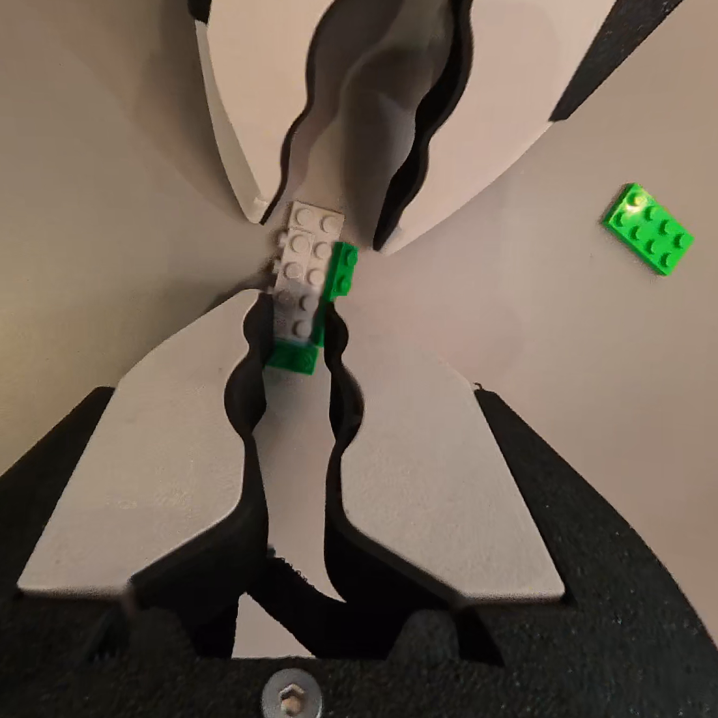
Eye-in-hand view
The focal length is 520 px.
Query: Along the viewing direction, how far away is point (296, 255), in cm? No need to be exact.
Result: Approx. 15 centimetres.
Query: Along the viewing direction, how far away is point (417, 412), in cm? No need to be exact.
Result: Approx. 9 centimetres.
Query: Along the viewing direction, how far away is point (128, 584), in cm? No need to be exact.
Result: Approx. 6 centimetres.
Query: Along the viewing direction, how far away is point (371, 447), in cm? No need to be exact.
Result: Approx. 8 centimetres.
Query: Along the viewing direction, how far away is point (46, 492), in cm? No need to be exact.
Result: Approx. 7 centimetres.
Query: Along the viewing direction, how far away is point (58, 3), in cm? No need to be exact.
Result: Approx. 12 centimetres.
